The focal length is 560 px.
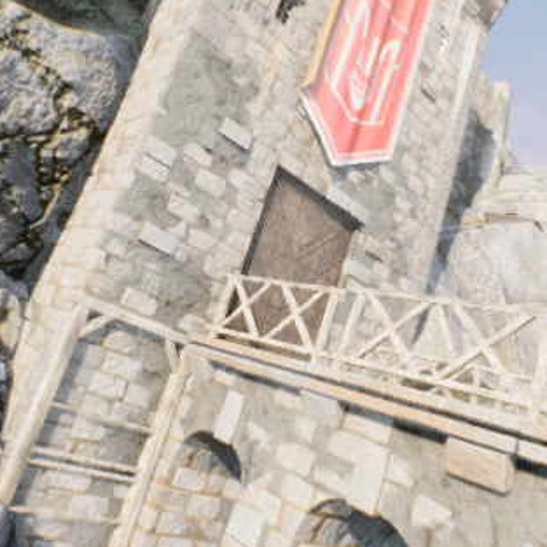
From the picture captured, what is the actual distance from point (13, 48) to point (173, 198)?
148 inches

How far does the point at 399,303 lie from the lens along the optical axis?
1479 cm

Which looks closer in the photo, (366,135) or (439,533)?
(439,533)

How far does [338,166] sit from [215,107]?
11.9 feet

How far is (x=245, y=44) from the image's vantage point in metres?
11.0

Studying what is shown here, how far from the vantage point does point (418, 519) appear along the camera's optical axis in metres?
6.54

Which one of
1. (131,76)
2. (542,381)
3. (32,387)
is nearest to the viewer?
(542,381)

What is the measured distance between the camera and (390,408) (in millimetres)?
6913

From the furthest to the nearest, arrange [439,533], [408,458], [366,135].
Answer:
[366,135]
[408,458]
[439,533]

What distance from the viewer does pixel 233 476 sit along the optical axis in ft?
35.2

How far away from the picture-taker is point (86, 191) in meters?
10.6

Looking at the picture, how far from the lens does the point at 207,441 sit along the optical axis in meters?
10.0

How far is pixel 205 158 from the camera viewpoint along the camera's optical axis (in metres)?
10.5

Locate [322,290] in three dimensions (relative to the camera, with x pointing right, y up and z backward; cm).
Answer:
(70, -21, -845)

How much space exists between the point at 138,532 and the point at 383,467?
4.95m

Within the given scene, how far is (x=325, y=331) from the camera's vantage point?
819 cm

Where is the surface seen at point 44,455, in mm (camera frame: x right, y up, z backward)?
(-3614, -2799, -8881)

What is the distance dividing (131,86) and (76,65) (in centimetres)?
136

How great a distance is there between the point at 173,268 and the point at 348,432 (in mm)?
4430

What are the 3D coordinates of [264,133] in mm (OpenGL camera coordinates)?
(-209, 2966, -11461)

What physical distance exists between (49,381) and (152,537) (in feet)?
10.6

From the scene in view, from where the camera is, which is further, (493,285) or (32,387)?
(493,285)

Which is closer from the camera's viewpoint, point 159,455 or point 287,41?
point 159,455
